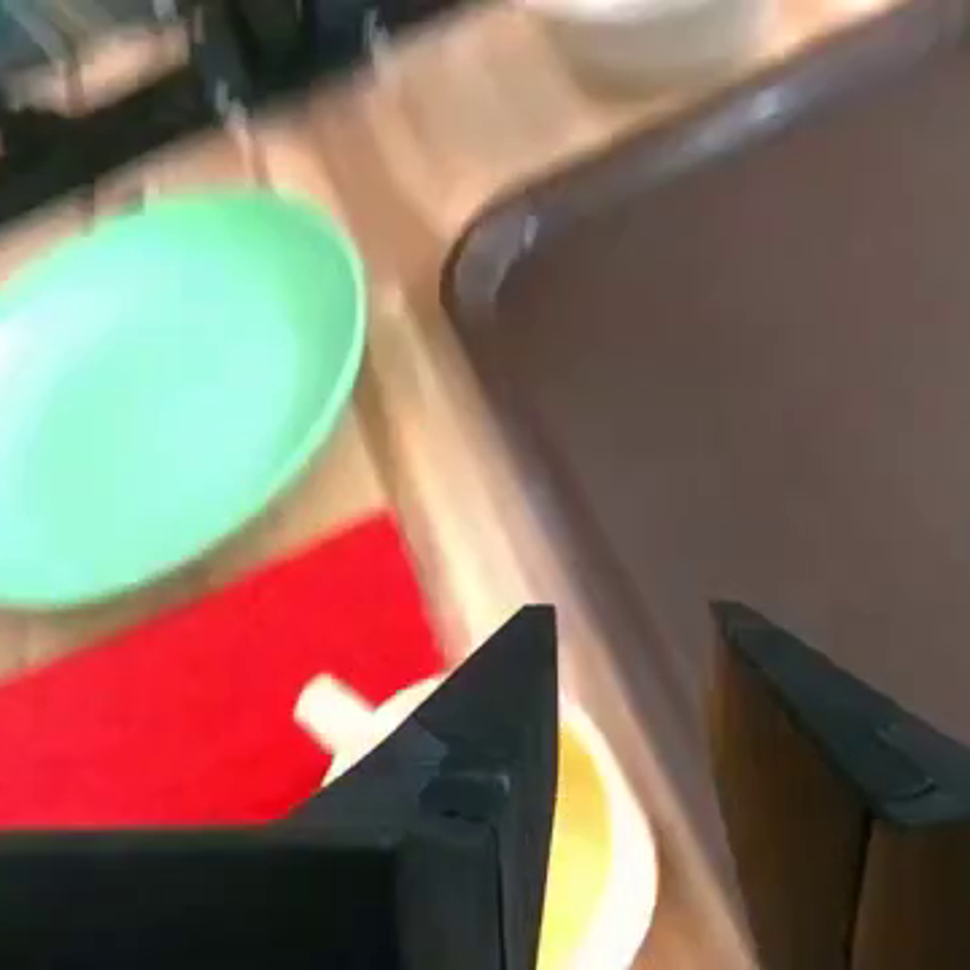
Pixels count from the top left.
Operator: Should the robot move its gripper left or right to get away from the green plate at pixel column 138, row 386?
Robot: right
Operator: Is 50 cm forward too short, in the sense that the gripper's fingertips would stop short of the green plate at pixel column 138, row 386?
Robot: No
Operator: In this wrist-camera shot, is the tray at pixel column 922, row 340 to the right or the left of the green plate at pixel column 138, row 386?
Robot: right
Operator: Does pushing the gripper 39 cm ahead make its fingertips overshoot the tray at pixel column 922, row 340?
Robot: Yes
